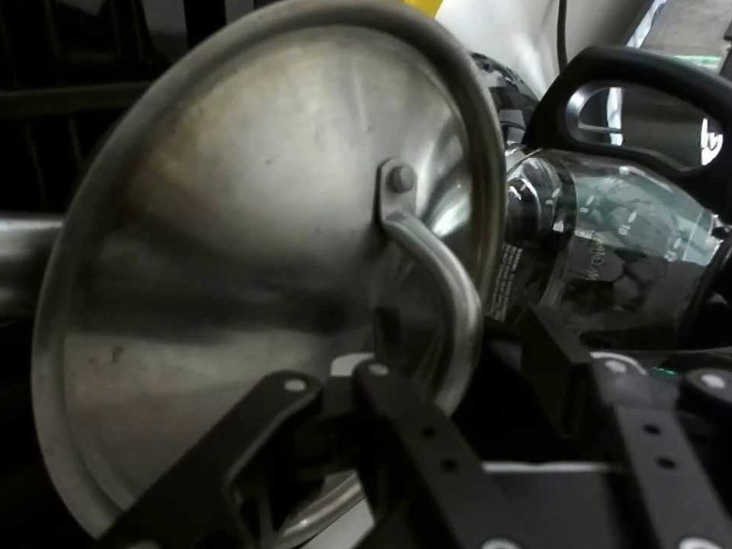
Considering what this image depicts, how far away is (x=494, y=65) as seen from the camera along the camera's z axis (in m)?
0.38

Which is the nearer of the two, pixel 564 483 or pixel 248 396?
pixel 564 483

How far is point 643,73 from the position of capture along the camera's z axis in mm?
304

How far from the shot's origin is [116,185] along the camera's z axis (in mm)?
120

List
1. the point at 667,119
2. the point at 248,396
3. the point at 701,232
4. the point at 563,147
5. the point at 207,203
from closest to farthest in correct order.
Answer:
1. the point at 248,396
2. the point at 207,203
3. the point at 701,232
4. the point at 563,147
5. the point at 667,119

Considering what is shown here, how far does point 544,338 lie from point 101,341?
4.45 inches

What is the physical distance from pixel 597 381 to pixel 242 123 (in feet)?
0.34

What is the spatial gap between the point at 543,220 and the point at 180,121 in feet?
0.73

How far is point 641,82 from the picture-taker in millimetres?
308

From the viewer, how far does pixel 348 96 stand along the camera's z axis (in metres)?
0.16

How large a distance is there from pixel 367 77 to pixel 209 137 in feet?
0.17

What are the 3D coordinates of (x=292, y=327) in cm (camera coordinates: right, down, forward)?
(-2.2, 1.6, 16.9)

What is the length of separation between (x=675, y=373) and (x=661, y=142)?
0.28 metres

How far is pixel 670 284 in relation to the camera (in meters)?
0.27

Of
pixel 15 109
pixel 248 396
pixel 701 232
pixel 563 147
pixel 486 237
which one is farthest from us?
pixel 563 147

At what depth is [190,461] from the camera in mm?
95

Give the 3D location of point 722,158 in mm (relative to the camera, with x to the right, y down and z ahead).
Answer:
(178, -58, 281)

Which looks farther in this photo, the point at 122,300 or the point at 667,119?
the point at 667,119

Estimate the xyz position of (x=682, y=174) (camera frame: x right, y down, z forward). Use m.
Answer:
(0.164, -0.052, 0.292)

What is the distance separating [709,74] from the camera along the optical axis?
0.940 feet

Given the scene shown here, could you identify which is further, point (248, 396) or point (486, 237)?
point (486, 237)

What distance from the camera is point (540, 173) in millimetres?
319

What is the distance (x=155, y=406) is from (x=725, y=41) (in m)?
0.48
